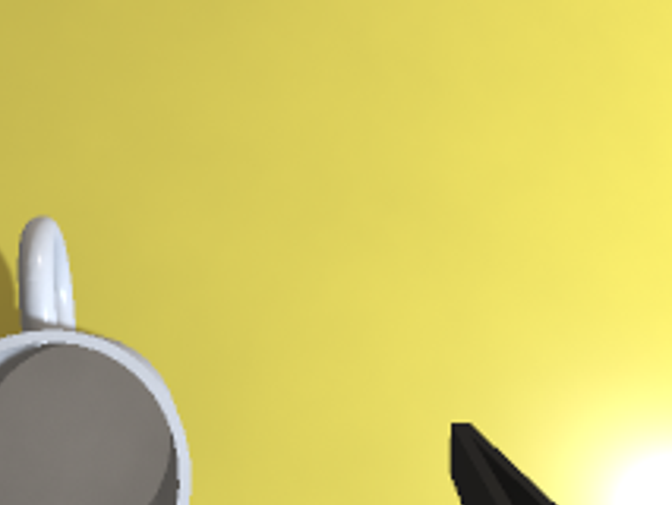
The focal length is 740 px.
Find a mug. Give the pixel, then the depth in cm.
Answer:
[42, 481], 26.4 cm

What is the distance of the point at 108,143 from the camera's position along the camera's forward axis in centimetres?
28.6

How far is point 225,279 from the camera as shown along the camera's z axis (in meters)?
0.29

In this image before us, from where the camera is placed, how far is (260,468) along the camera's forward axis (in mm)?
287

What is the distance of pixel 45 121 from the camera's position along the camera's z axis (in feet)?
0.92

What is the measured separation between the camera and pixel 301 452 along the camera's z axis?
29.2 cm

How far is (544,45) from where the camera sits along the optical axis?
0.34m
